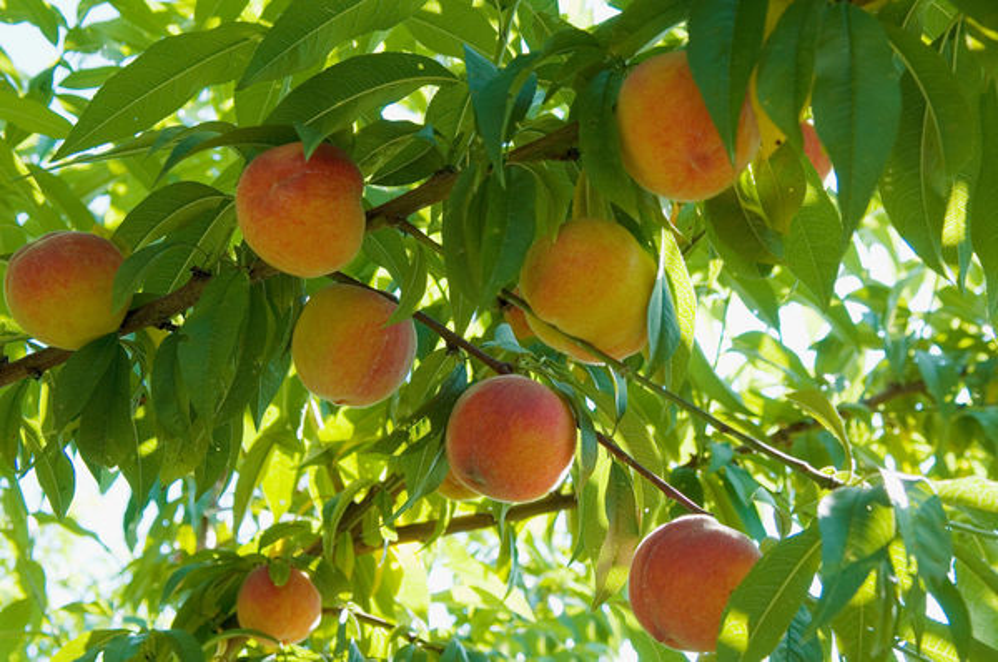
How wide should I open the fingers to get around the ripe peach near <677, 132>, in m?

0.068 meters.

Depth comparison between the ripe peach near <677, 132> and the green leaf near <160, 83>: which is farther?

The green leaf.

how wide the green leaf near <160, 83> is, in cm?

3.6 centimeters.

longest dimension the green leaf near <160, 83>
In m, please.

0.134 meters.

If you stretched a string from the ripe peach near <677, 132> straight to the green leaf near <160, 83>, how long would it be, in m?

0.331 meters.

